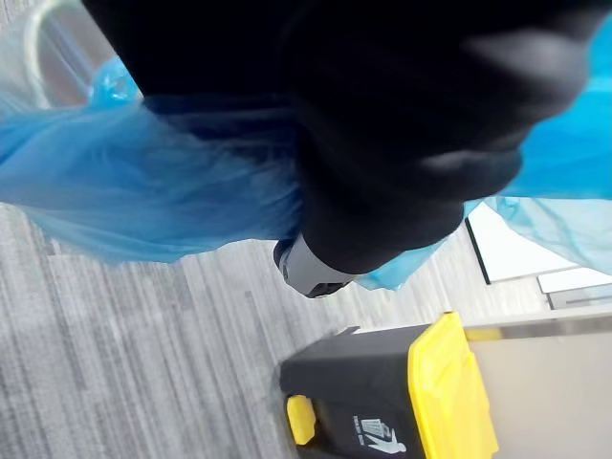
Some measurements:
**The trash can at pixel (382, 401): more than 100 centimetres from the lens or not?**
nope

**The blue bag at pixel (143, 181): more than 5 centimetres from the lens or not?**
yep

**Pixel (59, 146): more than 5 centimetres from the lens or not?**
yep

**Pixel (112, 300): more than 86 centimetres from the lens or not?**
nope

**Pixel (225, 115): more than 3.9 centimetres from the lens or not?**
yep

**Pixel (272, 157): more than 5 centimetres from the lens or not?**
yep

